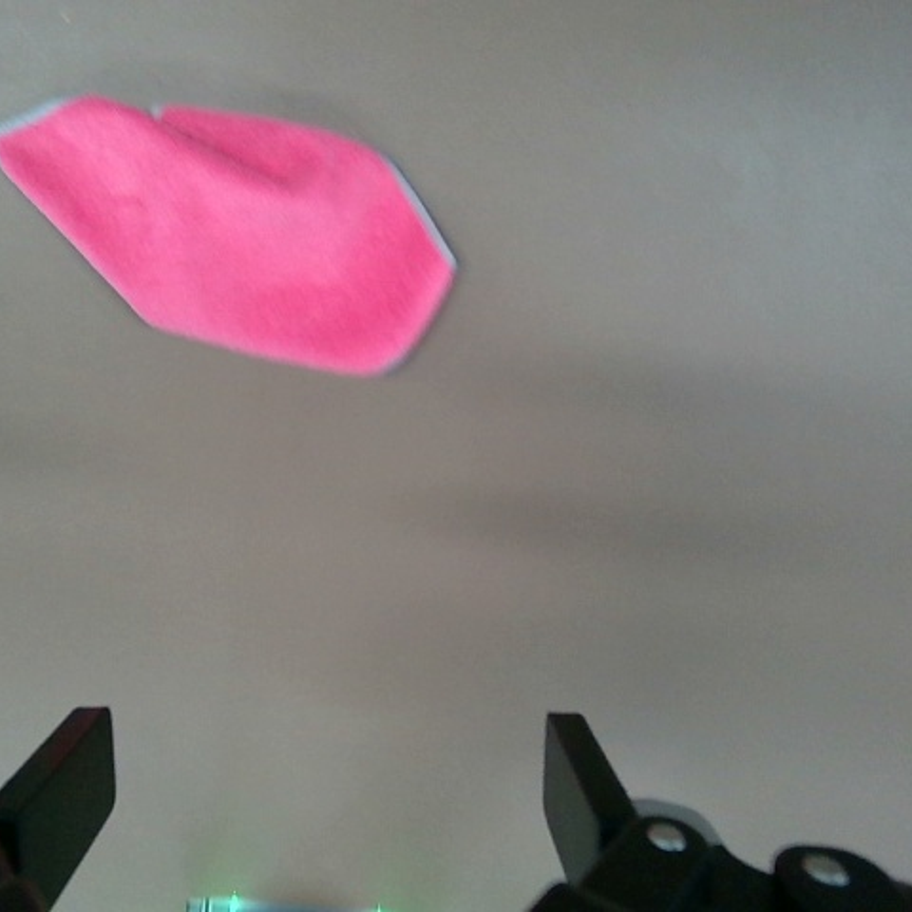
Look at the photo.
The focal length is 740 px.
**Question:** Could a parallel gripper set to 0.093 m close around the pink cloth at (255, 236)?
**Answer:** No

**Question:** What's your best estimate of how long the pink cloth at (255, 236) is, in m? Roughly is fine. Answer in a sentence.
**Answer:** My estimate is 0.28 m.

